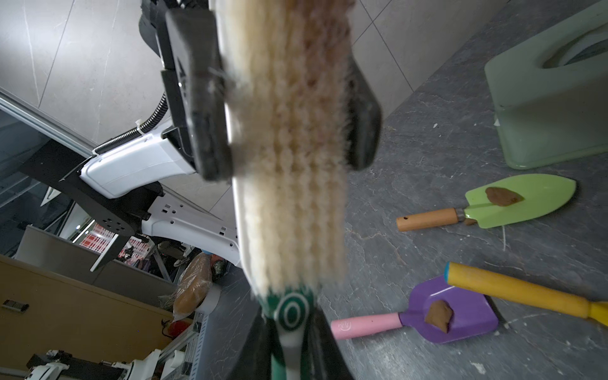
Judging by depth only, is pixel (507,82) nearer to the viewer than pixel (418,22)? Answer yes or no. yes
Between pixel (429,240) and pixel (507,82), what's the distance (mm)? about 214 mm
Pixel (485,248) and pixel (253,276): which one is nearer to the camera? pixel (253,276)
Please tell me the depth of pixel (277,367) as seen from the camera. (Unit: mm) about 66 mm
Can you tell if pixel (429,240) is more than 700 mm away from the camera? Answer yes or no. no
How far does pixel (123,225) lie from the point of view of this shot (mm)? about 334 mm
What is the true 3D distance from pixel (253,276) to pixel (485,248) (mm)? about 334 mm
